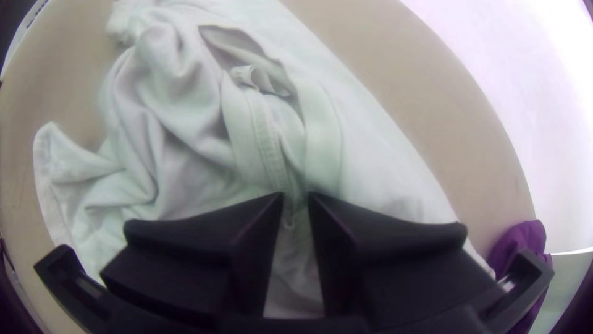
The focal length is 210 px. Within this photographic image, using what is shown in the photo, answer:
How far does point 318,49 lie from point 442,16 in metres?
0.253

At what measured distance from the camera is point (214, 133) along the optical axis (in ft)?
0.333

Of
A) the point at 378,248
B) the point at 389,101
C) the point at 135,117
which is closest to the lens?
the point at 378,248

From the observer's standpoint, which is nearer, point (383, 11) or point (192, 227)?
point (192, 227)

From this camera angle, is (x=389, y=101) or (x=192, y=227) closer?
(x=192, y=227)

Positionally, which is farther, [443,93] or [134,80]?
[443,93]

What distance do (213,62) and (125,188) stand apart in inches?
3.57

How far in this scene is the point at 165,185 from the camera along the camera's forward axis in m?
0.093

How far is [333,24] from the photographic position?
0.556ft

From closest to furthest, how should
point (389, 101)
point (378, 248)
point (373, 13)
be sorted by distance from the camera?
point (378, 248) → point (389, 101) → point (373, 13)

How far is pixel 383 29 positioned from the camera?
0.180m

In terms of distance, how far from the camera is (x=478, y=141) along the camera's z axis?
0.568ft

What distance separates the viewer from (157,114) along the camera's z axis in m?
0.096

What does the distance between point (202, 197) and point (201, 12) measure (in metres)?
0.130

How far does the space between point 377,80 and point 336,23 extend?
65 mm

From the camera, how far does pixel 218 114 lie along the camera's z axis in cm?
10.1

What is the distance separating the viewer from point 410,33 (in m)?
0.188

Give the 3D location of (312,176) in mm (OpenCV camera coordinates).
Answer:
(8, 17, 101)

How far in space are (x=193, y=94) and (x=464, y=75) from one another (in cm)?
28.5

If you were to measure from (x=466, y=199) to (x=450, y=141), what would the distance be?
62 mm

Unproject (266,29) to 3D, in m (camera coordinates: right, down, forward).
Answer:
(-0.023, -0.084, 0.141)

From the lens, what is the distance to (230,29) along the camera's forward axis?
119mm

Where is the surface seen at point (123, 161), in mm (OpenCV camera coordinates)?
(-101, 12, 93)
